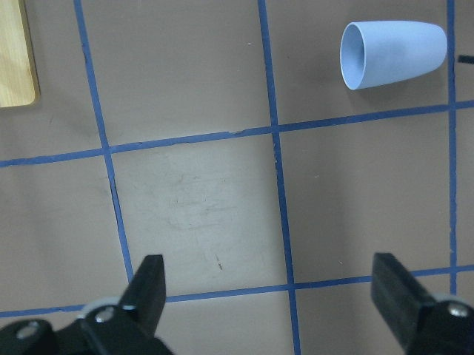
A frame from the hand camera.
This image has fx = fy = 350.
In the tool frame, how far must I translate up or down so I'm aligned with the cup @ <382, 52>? Move 0.128 meters up.
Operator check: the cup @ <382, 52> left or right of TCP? For the cup @ <382, 52>, it's right.
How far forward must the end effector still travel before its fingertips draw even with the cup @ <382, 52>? 0.263 meters ahead.
